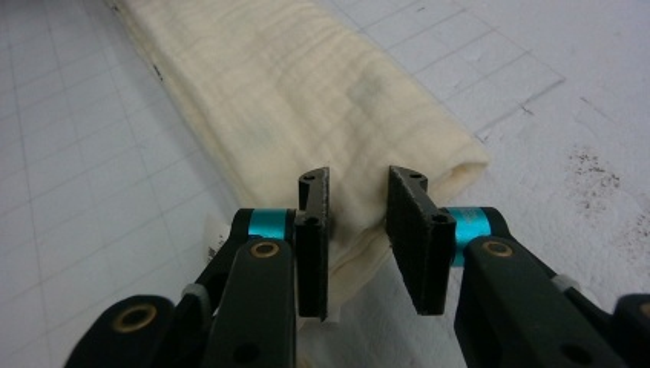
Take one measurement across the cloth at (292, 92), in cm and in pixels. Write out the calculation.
Actual size ≈ 8.3 cm
Endpoints: (214, 162), (358, 35)
Size in pixels = √((358 - 214)² + (162 - 35)²) = 192 px
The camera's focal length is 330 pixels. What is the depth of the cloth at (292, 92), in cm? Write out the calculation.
Depth = focal length · actual size / size in pixels = 330 · 8.3 / 192 = 14.3 cm
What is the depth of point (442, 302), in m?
0.073
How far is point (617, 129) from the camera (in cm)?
12.3
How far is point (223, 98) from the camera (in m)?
0.138
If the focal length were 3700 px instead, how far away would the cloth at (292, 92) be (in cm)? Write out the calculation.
Depth = focal length · actual size / size in pixels = 3700 · 8.3 / 192 = 159.9 cm
